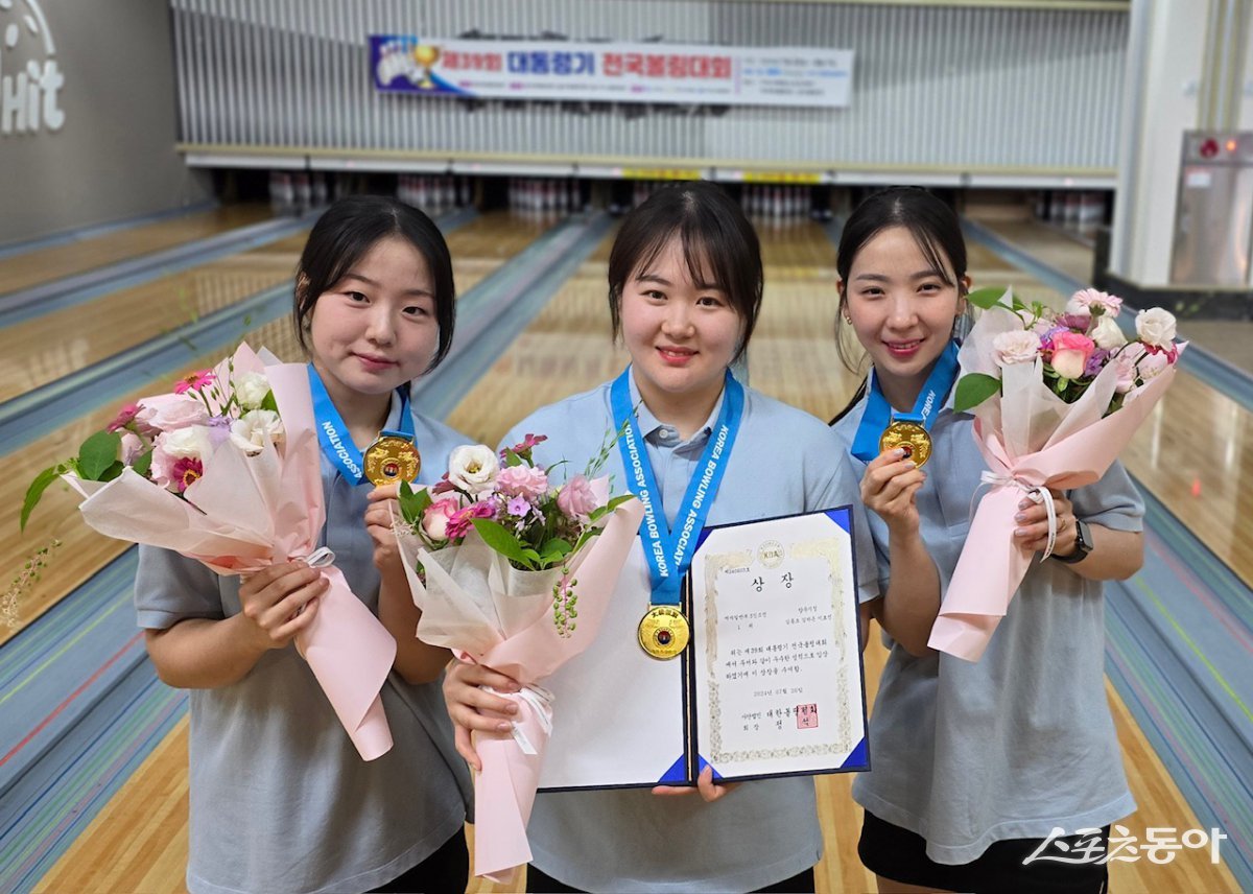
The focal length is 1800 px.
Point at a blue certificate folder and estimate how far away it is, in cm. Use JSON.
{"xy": [726, 669], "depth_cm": 206.5}
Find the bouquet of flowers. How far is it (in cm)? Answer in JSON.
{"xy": [513, 601], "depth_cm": 192.2}
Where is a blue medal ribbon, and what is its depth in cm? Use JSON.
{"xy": [695, 497], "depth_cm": 212.3}
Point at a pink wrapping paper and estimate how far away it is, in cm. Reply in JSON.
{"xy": [263, 537], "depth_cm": 196.3}
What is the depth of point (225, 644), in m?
2.05
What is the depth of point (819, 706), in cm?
204.8
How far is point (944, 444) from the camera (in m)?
2.26
